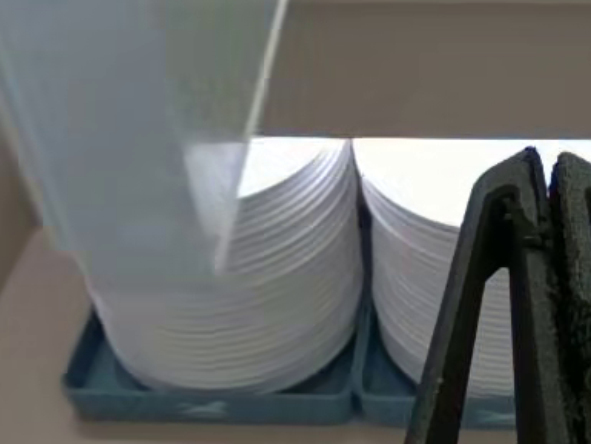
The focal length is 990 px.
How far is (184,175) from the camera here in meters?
0.277

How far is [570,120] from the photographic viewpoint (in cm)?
52.2

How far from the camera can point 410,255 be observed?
0.788 m

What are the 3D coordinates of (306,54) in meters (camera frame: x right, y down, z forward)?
(0.008, -0.086, 0.521)

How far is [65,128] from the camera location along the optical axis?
26.9 centimetres

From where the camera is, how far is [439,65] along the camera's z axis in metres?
0.512

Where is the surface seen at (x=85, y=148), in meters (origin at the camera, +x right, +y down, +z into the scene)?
(-0.053, -0.019, 0.273)

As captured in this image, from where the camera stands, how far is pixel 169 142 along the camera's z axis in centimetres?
27.0

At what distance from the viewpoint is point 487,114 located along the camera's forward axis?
0.527 metres

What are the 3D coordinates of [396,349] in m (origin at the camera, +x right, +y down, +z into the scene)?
(0.093, 0.113, 0.888)

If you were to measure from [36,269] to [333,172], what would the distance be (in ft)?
1.370

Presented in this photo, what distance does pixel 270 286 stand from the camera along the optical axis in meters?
0.837

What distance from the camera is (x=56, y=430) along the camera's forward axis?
0.949m
